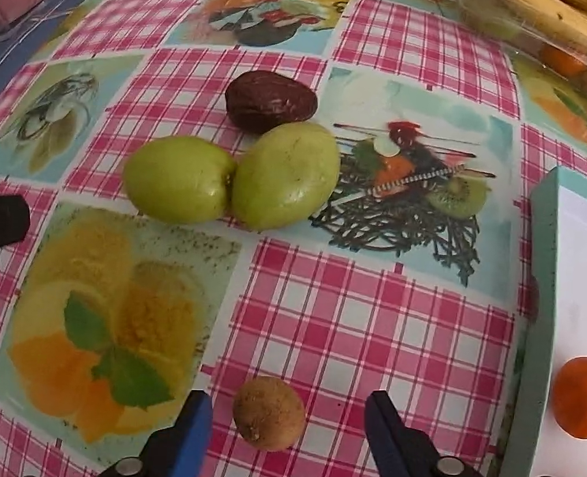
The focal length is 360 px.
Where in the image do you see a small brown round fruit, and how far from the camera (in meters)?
(268, 414), 0.106 meters

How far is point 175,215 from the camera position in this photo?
0.460 ft

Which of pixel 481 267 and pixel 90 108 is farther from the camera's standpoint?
pixel 90 108

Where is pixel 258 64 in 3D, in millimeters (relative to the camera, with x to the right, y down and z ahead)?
(-21, -112, 205)

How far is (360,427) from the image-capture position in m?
0.123

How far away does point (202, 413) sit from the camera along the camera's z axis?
0.299ft

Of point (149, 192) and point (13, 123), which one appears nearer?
point (149, 192)

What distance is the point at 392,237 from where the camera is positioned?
0.157m

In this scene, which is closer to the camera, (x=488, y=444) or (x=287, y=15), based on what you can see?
(x=488, y=444)

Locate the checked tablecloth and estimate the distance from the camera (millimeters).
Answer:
(345, 316), 142 millimeters

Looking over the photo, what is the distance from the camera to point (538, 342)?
0.117 metres

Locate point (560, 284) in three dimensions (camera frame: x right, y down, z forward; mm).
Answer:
(136, 16, 143)

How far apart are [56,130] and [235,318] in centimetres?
18.6

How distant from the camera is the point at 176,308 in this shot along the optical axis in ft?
0.474

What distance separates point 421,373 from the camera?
131 mm

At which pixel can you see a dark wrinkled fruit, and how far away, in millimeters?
(270, 100), 161 millimeters

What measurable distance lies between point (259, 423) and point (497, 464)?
108 millimetres

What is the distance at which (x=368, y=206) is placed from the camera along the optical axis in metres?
0.164

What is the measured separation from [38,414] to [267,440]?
11.7cm

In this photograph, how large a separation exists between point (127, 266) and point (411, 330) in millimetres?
131
